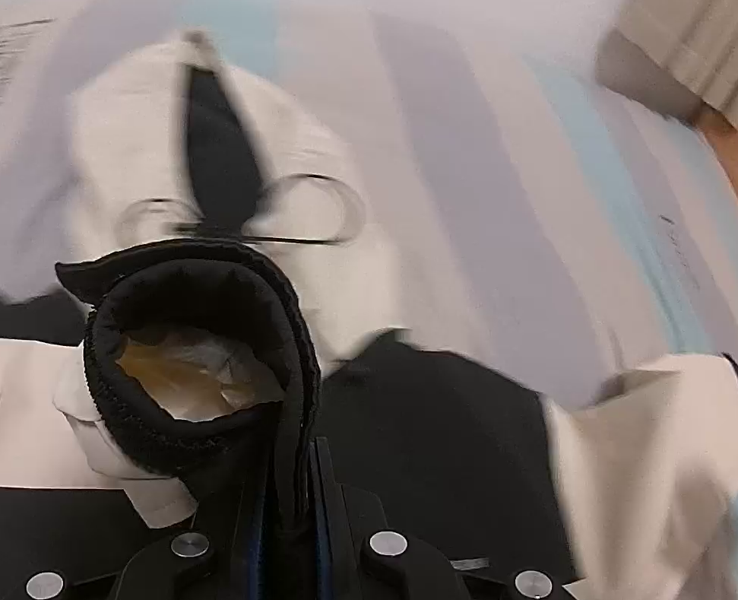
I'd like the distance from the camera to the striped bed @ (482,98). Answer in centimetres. 63.3
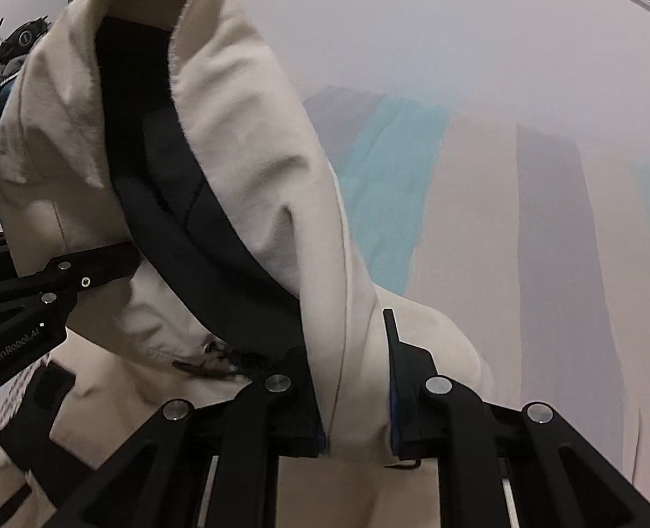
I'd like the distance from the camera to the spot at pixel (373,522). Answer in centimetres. 18.8
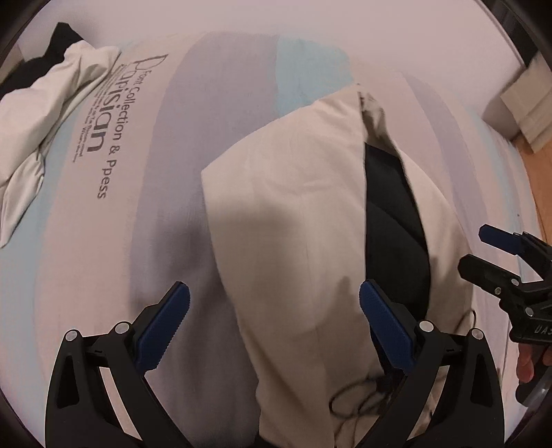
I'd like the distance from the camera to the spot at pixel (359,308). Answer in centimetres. 12.1
